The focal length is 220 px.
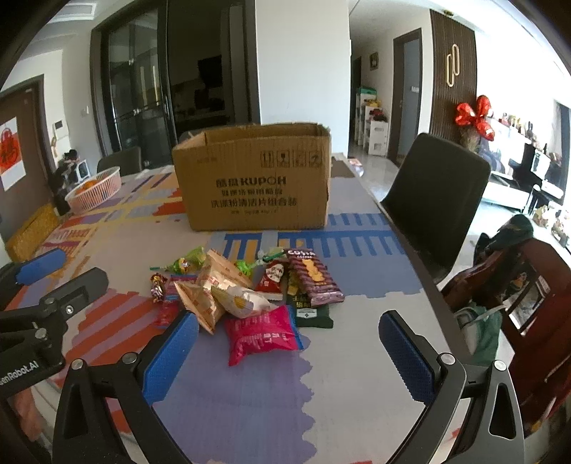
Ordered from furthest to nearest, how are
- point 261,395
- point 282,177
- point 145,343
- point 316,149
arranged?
point 282,177 > point 316,149 > point 145,343 > point 261,395

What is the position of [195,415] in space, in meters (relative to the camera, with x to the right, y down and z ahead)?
(-0.085, 0.154, 0.142)

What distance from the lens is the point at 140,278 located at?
27.9 cm

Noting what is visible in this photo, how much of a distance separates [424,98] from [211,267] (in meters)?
2.81

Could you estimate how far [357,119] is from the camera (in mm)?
3511

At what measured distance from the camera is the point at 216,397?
160 mm

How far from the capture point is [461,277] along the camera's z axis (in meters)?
0.30

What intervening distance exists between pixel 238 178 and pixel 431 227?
2.080ft

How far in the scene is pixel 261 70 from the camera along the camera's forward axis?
3.521 feet

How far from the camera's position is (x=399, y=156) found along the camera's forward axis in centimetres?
311.9

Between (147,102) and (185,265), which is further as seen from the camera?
(147,102)

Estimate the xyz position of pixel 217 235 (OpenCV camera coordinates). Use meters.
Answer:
(-0.121, -0.018, 0.357)

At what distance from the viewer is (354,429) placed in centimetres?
13.2

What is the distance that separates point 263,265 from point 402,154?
3681 mm

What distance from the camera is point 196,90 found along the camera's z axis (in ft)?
9.03

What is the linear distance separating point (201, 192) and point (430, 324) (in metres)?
0.36

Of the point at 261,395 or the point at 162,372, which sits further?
the point at 261,395
